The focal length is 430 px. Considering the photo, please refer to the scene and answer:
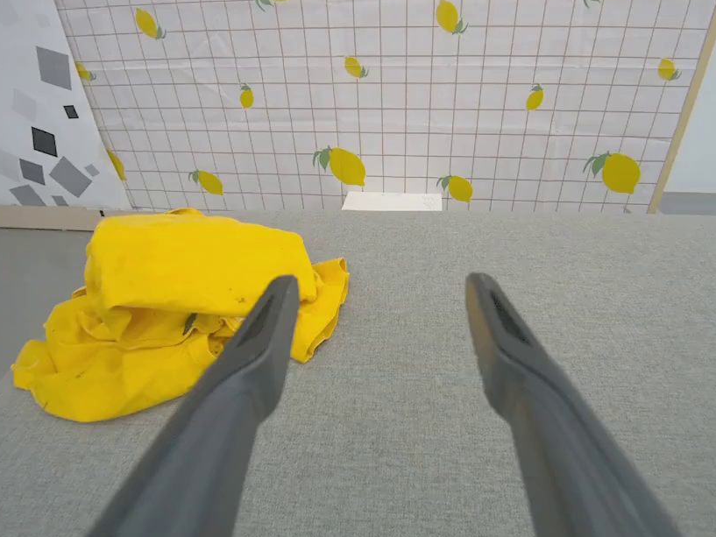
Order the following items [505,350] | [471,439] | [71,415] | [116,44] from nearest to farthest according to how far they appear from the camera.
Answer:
1. [505,350]
2. [471,439]
3. [71,415]
4. [116,44]

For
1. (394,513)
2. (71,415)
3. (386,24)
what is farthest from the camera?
(386,24)

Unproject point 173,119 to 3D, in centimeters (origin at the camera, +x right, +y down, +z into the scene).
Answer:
(-40.8, -33.1, 94.8)

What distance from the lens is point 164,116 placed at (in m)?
0.945

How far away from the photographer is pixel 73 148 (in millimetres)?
1017

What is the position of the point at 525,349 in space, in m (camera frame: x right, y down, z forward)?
(0.037, 0.018, 0.095)

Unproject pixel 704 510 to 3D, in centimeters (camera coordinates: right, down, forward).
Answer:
(16.7, 11.7, 20.1)

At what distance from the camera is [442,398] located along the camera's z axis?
0.264 metres

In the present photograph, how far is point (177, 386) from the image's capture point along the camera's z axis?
0.274 m

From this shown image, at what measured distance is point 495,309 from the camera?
0.108 m

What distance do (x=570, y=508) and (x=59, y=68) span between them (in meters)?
1.171

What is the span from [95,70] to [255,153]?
370 mm

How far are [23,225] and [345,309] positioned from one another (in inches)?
49.91

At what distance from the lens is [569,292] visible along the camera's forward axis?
13.17 inches

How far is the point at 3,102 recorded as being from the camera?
0.968 meters

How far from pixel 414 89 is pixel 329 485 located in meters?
0.786

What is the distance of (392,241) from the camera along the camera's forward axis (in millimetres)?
419

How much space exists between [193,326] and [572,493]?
0.869ft

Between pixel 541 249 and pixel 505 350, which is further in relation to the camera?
pixel 541 249

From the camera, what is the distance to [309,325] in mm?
298

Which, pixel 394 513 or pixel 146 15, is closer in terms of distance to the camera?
pixel 394 513

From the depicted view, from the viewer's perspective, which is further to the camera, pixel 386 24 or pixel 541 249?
pixel 386 24

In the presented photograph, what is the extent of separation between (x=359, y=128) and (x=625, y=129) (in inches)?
20.94
